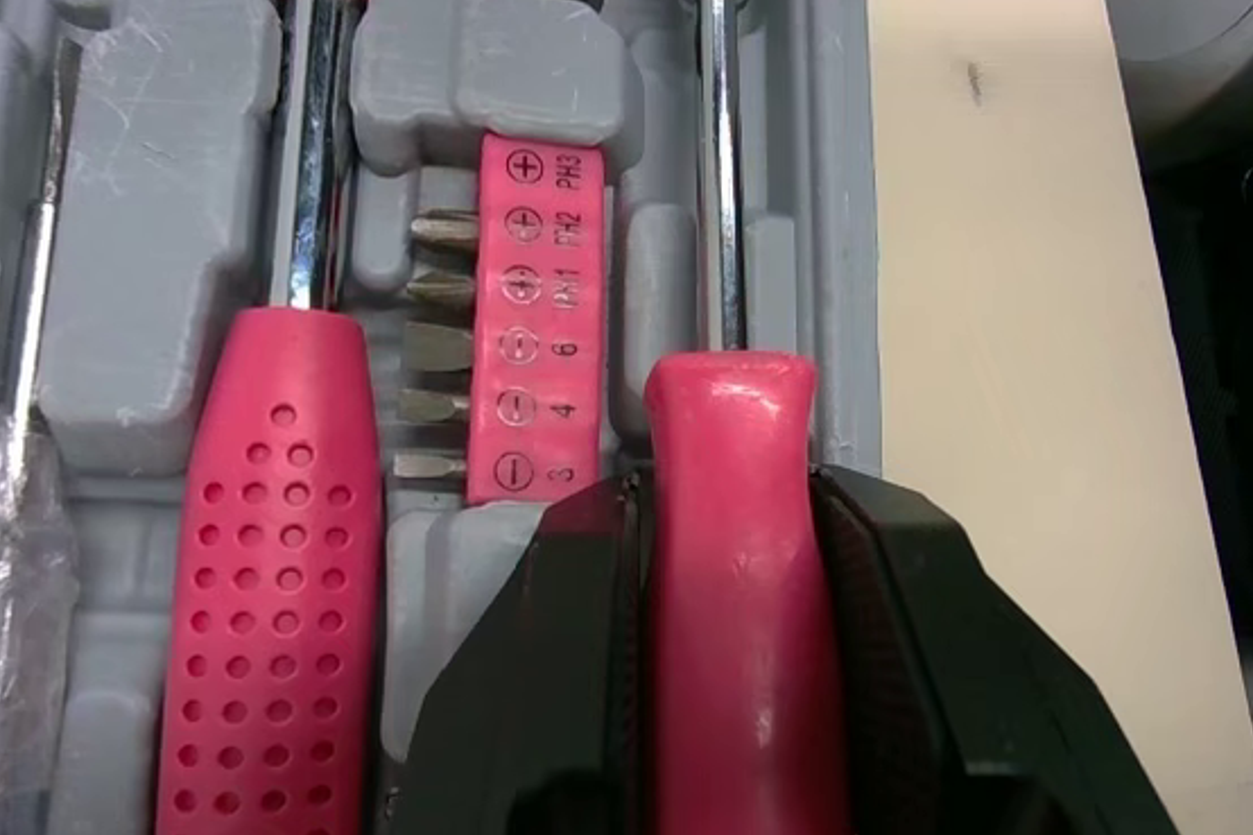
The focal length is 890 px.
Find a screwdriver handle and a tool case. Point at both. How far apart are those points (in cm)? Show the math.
Screwdriver handle: pixel (265, 707), depth: about 9.0 cm
Tool case: pixel (467, 50), depth: about 10.7 cm
Offset in the image plane: about 7.6 cm
Depth offset = 10.7 - 9.0 = 1.7 cm
Distance = sqrt(offset in the image plane^2 + depth offset^2) = sqrt(7.6^2 + 1.7^2) = 7.8 cm
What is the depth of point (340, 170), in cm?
10.5
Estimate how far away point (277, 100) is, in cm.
10.4
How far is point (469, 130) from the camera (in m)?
0.107
